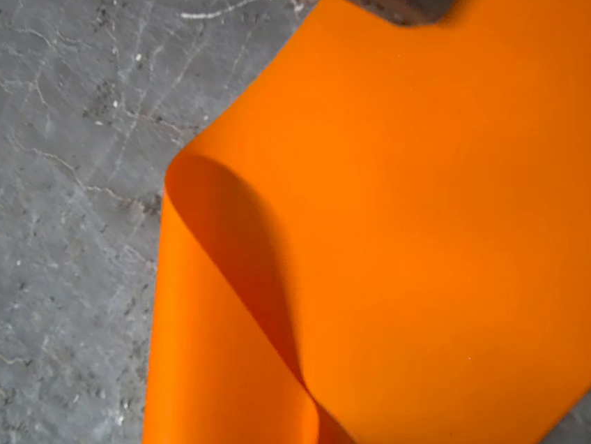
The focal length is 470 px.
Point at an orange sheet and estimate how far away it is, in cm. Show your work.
Pixel: (456, 198)
Endpoints: (222, 116), (550, 427)
Span in the image = √((550 - 222)² + (427 - 116)²) = 452 px
Physical span ≈ 9.7 cm
Distance = focal length × physical span / span in the image = 470 × 9.7 / 452 = 10.1 cm
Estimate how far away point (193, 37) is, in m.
0.134
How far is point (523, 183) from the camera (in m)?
0.092
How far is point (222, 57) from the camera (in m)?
0.130
